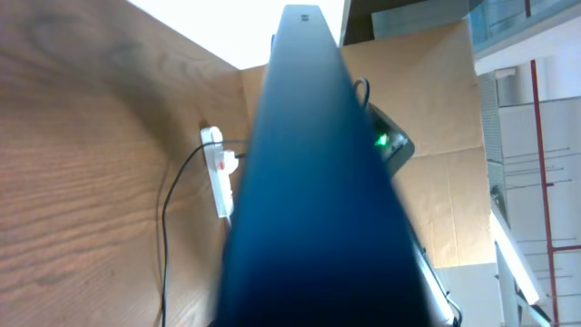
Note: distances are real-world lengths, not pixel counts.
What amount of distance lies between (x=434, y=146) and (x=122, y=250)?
2.982ft

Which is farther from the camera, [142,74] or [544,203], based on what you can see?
[544,203]

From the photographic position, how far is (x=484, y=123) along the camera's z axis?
2.965 meters

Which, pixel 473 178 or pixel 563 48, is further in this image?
pixel 563 48

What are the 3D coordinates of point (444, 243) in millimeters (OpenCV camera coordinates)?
(514, 272, 997)

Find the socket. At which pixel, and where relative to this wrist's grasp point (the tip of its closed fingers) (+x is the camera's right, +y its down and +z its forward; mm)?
(216, 170), offset (-166, -20, 548)

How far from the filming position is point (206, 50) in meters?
0.767

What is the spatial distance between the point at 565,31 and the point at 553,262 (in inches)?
80.38

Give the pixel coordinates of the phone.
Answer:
(317,182)

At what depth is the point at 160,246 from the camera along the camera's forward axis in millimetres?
446

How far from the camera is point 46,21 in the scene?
0.313m

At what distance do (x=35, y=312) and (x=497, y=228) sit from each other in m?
3.400

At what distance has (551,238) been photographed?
8.875ft

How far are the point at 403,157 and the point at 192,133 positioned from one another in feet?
1.487

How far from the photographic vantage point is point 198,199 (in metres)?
0.590

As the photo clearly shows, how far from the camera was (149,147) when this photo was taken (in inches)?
17.99

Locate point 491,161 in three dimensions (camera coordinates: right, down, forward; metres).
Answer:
(1.962, -0.026, 2.891)

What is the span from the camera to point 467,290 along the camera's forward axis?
3.274m

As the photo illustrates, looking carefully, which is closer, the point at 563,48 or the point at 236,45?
the point at 236,45
